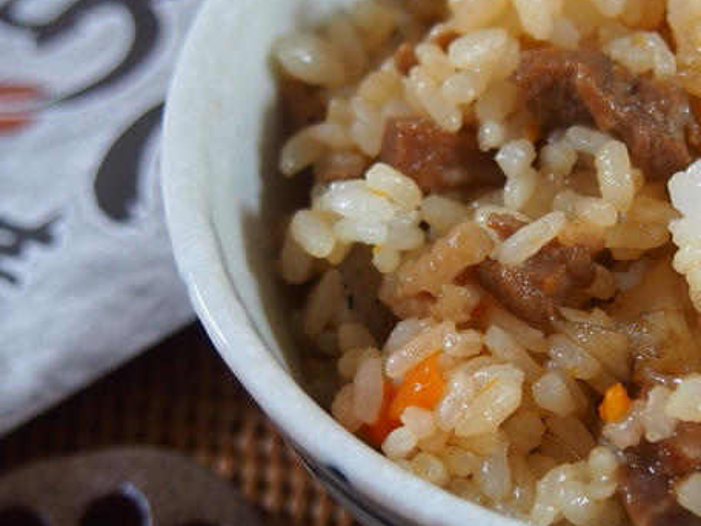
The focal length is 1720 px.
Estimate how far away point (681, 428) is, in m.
0.211
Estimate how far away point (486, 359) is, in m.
0.222
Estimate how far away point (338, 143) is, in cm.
24.8
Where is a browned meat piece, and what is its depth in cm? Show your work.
Pixel: (611, 105)
Endpoints: (520, 60), (694, 145)
Size in the image = √((694 - 520)² + (145 - 60)²) = 194 px
Real size ≈ 2.6 cm
Distance = focal length · real size / size in the image = 1720 · 2.6 / 194 = 23.1 cm
